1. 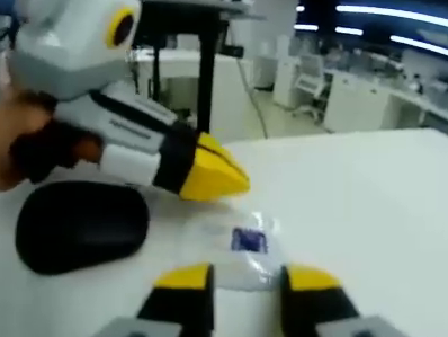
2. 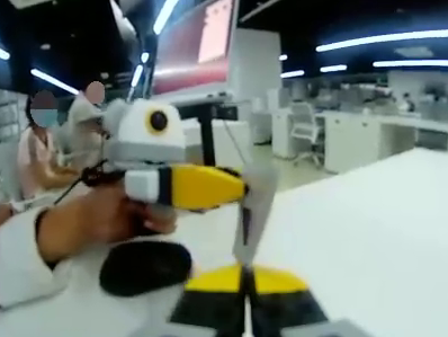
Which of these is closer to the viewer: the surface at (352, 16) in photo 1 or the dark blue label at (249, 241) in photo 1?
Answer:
Of the surface at (352, 16) in photo 1 and the dark blue label at (249, 241) in photo 1, the shallower in depth is the dark blue label at (249, 241) in photo 1.
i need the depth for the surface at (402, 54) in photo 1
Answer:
By my estimate, the surface at (402, 54) in photo 1 is 338.3 cm from the camera.
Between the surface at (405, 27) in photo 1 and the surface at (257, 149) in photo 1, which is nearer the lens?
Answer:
In the comparison between the surface at (257, 149) in photo 1 and the surface at (405, 27) in photo 1, the closer to the camera is the surface at (257, 149) in photo 1.
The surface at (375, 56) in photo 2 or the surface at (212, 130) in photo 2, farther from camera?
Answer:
Out of the surface at (375, 56) in photo 2 and the surface at (212, 130) in photo 2, the one further from the camera is the surface at (375, 56) in photo 2.
